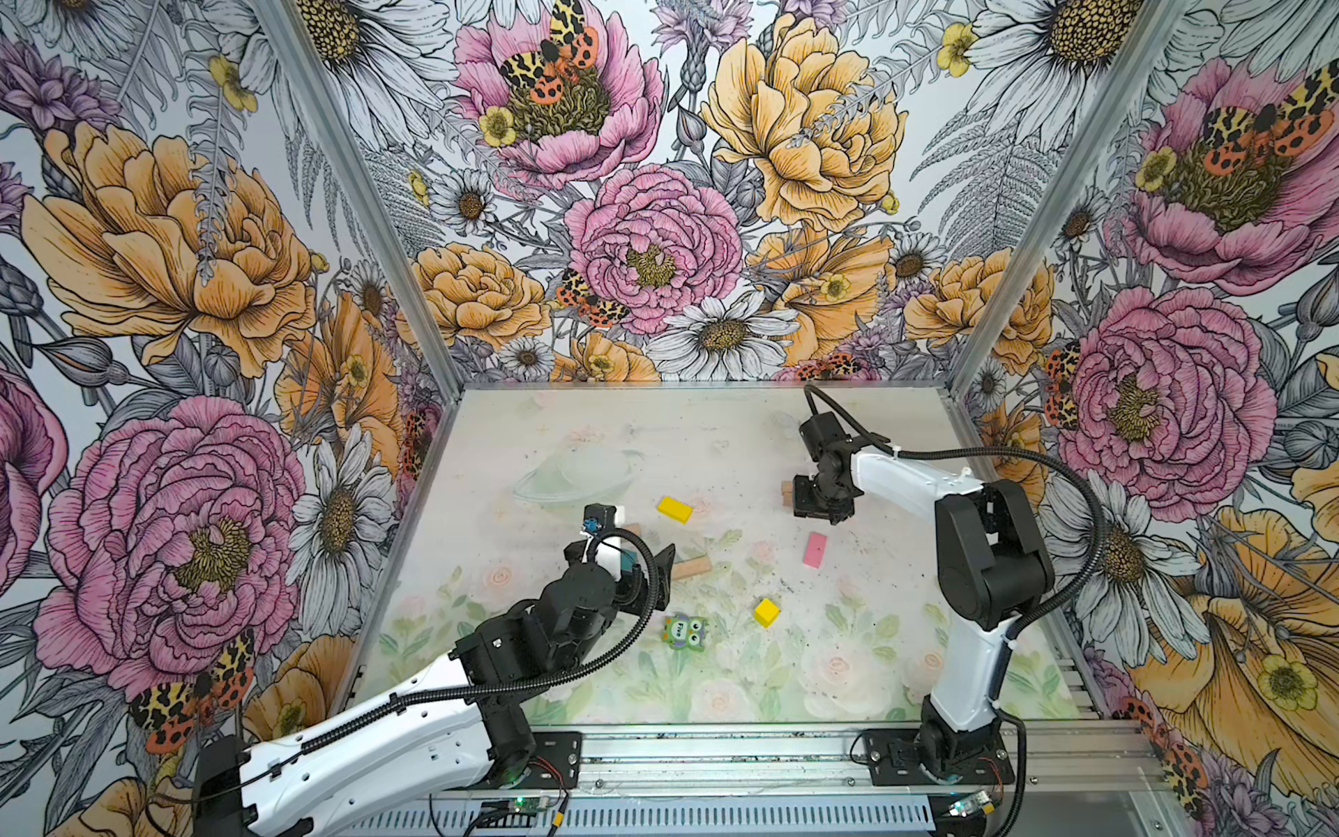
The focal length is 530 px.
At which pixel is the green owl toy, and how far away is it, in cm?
(681, 630), 86.0 cm
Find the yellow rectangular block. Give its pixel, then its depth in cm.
(668, 506), 102.7 cm
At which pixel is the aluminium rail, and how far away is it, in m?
(616, 759), 0.769 m
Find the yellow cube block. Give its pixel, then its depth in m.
(767, 612), 0.876 m
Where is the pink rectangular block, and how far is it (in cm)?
(814, 552), 96.4 cm
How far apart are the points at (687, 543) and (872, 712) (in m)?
0.40
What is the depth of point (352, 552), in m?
0.90
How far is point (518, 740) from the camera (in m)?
0.66
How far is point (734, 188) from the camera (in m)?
0.93
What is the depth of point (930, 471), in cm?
62.3
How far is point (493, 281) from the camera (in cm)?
106.7
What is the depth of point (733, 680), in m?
0.83
